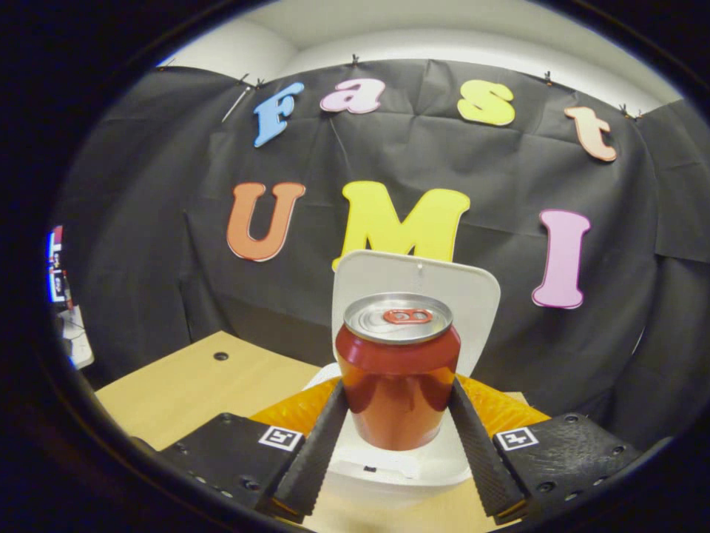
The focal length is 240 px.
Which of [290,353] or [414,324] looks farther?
[290,353]

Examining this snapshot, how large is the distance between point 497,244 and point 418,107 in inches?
22.40

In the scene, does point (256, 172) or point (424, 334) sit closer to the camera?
point (424, 334)

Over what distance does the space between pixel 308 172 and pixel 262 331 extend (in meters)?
0.62

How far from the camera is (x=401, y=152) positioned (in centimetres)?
61.3

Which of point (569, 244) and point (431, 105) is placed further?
point (431, 105)

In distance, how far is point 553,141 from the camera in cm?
42.4

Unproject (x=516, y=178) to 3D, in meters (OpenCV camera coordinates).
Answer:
(0.432, -0.291, 0.498)

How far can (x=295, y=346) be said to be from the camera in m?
0.73

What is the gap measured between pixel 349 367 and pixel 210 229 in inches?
37.12

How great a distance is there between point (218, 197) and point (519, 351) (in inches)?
47.88

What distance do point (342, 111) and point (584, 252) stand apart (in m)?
0.93

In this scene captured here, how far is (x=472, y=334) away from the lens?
0.790ft

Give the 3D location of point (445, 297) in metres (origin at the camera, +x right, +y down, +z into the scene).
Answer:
(0.100, 0.039, 0.245)

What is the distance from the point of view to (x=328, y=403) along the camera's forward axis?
0.10 meters

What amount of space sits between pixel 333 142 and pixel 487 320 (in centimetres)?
73.1

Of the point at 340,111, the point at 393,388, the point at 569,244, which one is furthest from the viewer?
the point at 340,111

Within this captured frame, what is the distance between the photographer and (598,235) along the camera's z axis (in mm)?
377

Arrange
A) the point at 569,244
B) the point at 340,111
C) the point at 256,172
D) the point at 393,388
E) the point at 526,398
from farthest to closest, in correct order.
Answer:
1. the point at 256,172
2. the point at 340,111
3. the point at 526,398
4. the point at 569,244
5. the point at 393,388

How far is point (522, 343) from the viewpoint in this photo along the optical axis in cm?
50.3

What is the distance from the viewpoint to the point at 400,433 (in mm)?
100

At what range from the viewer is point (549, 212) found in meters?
0.45

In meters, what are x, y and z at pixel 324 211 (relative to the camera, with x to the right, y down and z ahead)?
(-0.096, -0.185, 0.685)
